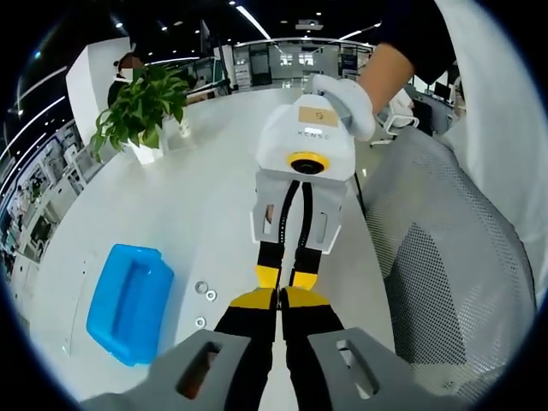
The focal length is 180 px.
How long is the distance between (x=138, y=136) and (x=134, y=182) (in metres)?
0.151

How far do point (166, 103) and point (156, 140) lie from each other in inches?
4.68

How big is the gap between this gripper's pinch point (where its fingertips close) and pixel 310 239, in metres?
0.055

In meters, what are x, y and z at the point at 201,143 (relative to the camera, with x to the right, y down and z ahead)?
(-0.267, -0.221, 0.567)

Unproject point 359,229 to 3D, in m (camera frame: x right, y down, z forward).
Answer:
(0.126, 0.036, 0.259)

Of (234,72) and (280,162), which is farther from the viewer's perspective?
(234,72)

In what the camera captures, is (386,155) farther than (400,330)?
Yes

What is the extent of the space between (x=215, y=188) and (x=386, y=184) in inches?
12.94

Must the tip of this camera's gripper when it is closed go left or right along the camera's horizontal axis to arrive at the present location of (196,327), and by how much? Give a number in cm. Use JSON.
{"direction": "left", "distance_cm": 10.4}

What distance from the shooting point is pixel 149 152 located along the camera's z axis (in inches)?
19.60

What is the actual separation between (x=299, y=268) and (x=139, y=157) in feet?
2.222

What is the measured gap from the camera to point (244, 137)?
553 millimetres

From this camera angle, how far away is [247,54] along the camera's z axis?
12.961 feet

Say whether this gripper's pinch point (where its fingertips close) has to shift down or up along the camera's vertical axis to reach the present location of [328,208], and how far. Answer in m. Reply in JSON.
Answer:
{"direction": "up", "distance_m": 0.057}

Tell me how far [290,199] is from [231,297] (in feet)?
0.472

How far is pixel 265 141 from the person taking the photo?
0.362 ft

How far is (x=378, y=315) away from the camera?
0.536 feet

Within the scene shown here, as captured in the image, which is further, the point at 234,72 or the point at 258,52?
the point at 234,72

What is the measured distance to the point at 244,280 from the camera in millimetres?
218

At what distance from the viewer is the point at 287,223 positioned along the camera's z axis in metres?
0.282

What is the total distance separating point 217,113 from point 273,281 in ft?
3.299

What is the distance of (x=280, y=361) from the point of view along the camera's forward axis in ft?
0.462

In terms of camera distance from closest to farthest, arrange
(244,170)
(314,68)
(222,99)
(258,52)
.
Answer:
(244,170) < (222,99) < (258,52) < (314,68)

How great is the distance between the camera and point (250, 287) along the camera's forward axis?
0.211 meters

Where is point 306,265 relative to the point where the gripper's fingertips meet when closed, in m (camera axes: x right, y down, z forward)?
(0.021, -0.008, 0.035)

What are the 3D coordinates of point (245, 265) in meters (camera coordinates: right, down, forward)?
(-0.045, 0.080, 0.236)

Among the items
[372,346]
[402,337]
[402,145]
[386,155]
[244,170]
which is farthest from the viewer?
[244,170]
